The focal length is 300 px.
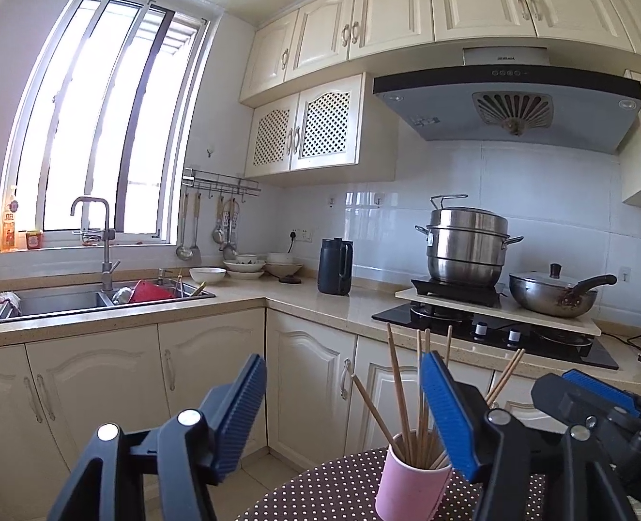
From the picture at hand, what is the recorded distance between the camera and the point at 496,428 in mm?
61

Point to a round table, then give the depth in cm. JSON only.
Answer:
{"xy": [320, 514], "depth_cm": 25.9}

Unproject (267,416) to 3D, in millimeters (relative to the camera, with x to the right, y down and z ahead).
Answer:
(-236, 655, 1129)

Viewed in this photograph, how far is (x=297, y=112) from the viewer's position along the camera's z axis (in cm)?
133.7

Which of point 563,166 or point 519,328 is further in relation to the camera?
point 563,166

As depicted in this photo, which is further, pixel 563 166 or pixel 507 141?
pixel 507 141

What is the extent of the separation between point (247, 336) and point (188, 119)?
1.11m

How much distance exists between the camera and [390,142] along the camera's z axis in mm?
1290

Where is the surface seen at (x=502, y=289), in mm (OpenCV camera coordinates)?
(683, 101, 966)

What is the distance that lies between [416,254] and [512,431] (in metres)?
1.33

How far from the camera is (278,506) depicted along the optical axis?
268 mm

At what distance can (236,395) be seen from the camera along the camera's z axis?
3.46 inches

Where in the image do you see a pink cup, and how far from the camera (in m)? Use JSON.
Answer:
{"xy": [409, 488], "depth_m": 0.229}

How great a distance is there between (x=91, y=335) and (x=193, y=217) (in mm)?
890

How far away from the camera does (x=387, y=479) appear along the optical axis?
25.2 centimetres

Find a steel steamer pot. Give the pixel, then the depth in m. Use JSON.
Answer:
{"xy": [467, 243], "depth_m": 0.812}

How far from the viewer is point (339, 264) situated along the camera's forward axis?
3.924ft

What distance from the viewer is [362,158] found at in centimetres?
113.3

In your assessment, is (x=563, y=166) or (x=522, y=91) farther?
(x=563, y=166)

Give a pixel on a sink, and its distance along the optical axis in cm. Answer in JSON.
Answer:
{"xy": [97, 297], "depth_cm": 91.3}

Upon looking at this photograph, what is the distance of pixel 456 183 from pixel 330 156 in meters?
0.56
